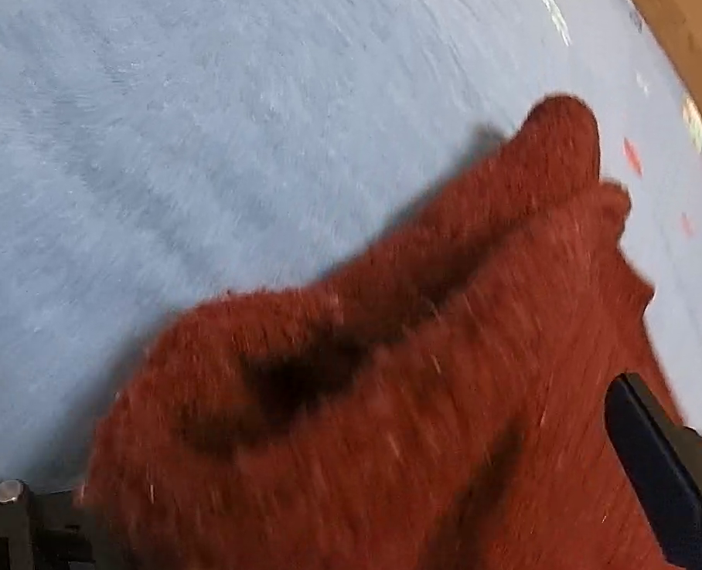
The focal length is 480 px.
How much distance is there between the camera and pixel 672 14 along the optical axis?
1070 millimetres

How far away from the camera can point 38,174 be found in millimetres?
97

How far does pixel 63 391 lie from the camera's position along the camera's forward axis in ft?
0.301

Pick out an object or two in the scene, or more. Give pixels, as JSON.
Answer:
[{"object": "red sweater", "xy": [415, 419]}]

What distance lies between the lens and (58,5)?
0.103 meters

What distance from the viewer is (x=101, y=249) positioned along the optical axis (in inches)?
4.12

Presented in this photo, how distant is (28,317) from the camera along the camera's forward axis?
0.090 meters

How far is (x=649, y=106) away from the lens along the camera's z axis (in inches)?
27.50
